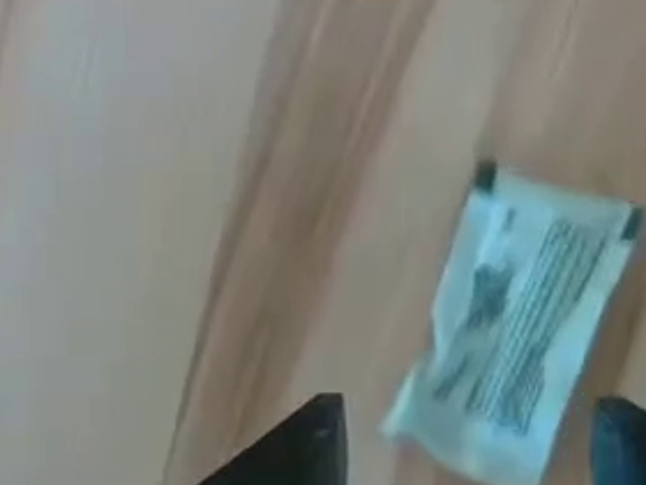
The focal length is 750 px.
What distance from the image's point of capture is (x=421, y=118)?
143 millimetres

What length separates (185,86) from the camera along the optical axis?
0.478ft

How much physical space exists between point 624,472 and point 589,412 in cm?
6.1

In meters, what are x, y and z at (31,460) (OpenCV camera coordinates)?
(-0.058, 0.044, 0.154)

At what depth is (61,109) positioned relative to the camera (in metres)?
0.148

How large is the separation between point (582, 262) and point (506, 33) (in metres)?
0.045

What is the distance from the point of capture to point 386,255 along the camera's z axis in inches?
5.73

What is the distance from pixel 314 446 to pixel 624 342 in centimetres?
8.5

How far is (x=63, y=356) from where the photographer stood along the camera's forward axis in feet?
0.497

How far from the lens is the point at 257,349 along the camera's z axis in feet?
0.488

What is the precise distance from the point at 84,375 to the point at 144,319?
0.017 metres

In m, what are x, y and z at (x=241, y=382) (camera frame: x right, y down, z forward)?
(-0.016, 0.028, 0.150)

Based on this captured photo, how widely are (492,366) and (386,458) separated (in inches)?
1.15

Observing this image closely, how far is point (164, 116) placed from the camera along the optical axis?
147mm

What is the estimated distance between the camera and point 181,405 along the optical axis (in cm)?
15.1

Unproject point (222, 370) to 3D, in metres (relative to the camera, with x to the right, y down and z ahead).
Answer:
(-0.020, 0.026, 0.150)

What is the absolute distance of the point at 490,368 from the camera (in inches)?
5.58

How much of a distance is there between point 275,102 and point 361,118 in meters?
0.016
